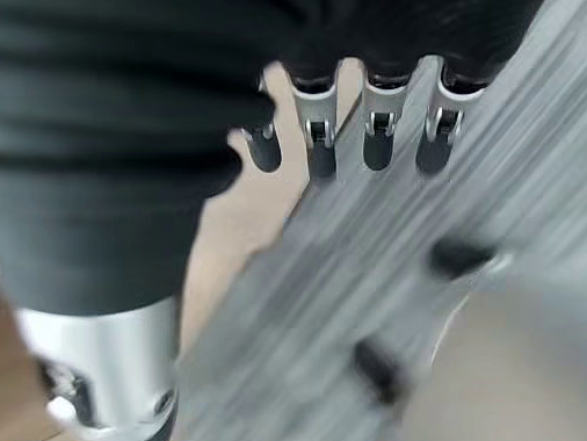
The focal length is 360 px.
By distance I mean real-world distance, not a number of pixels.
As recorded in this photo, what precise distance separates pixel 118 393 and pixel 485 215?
0.632 metres

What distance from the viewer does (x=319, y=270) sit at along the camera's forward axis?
682 millimetres

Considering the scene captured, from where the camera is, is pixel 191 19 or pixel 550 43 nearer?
pixel 191 19

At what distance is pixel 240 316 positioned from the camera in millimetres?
729

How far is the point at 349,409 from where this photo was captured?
65.0 cm

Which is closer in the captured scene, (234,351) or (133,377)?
(133,377)

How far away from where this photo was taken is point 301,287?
0.692m

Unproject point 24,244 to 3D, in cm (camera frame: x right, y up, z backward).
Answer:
(-4.2, -0.4, -5.9)

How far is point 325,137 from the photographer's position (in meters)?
0.163

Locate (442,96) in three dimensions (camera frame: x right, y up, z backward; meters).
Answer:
(0.053, 0.043, -0.132)

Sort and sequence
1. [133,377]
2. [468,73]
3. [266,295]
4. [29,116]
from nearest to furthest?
[29,116]
[133,377]
[468,73]
[266,295]

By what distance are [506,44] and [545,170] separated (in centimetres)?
60.8

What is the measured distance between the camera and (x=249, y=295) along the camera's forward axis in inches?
28.56

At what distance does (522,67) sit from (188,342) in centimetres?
78.8

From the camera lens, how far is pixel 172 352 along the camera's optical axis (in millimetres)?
84

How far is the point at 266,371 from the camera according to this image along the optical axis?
27.82 inches

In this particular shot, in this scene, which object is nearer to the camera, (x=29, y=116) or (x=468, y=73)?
(x=29, y=116)

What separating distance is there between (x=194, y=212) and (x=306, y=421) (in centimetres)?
71.9

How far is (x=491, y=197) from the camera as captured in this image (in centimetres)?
59.8

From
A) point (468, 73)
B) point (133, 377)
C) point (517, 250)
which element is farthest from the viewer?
point (517, 250)

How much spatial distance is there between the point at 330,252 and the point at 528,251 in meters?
0.324

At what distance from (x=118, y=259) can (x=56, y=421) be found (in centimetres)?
81.6

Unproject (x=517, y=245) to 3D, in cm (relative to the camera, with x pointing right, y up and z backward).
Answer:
(36.3, -4.0, -58.3)
